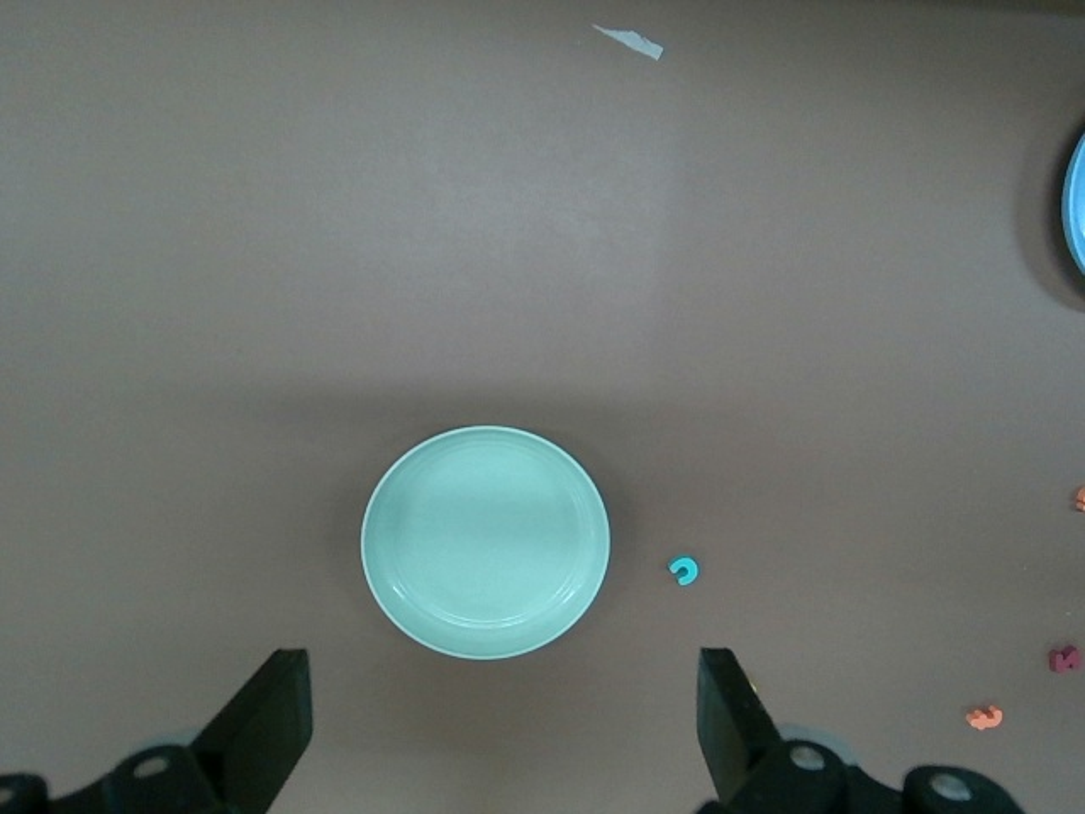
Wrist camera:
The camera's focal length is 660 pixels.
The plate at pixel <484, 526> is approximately 20 centimetres in width.
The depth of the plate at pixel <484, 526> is 54 centimetres.
